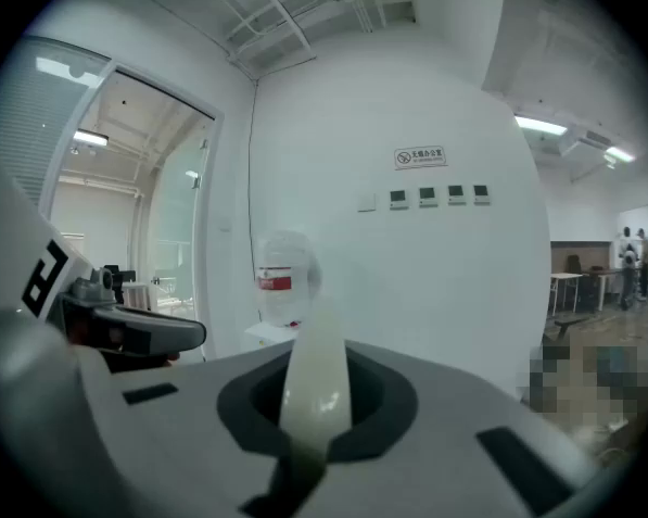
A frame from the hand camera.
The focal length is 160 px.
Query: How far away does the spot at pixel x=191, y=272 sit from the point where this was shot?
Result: 89.3 centimetres
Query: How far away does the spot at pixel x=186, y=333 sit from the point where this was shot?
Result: 11.2 centimetres
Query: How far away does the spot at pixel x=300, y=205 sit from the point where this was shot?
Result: 89.9 centimetres
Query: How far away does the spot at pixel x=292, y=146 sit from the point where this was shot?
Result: 93.0 centimetres
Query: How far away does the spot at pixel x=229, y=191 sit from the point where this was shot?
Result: 107.8 centimetres
